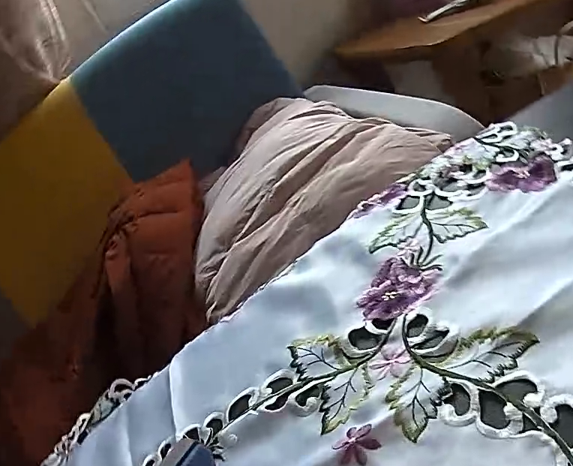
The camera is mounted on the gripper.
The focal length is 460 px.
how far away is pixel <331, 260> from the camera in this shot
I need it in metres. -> around 0.389 metres
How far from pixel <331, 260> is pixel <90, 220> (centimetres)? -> around 63.6 centimetres
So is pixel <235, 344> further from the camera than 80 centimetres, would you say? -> no
